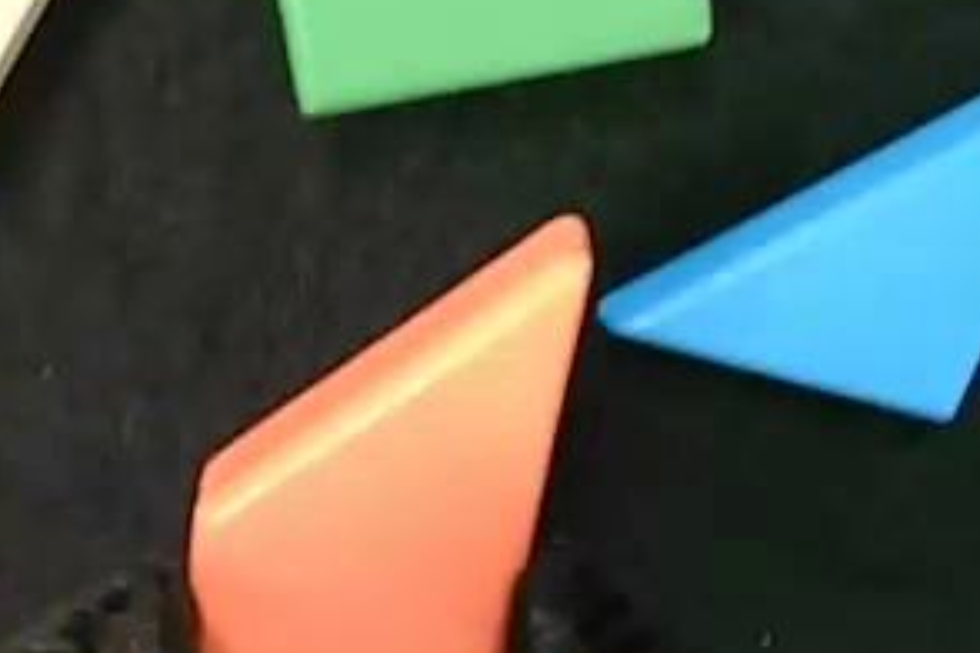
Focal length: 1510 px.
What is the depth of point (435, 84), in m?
0.128
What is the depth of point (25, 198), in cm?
14.0
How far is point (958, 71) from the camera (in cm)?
13.7
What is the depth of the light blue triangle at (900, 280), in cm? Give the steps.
True size ≈ 2.4 cm
Endpoints: (842, 171), (963, 397)
Size in pixels = √((963 - 842)² + (397 - 171)²) = 256 px
Depth = focal length · true size / size in pixels = 1510 · 2.4 / 256 = 14.2 cm
